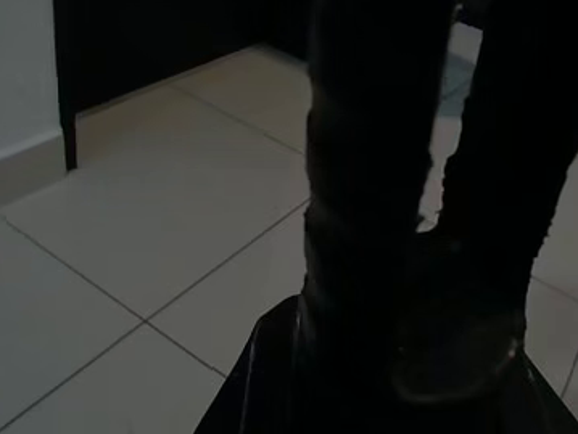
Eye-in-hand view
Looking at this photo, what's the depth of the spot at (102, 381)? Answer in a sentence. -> Relative to the camera, the spot at (102, 381) sits at a depth of 875 mm.
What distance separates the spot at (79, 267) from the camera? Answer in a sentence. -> Along the camera's viewing axis, the spot at (79, 267) is 1009 mm out.
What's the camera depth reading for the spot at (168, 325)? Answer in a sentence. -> The photo places the spot at (168, 325) at a depth of 961 mm.
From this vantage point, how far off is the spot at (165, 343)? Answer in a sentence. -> The photo places the spot at (165, 343) at a depth of 936 mm.
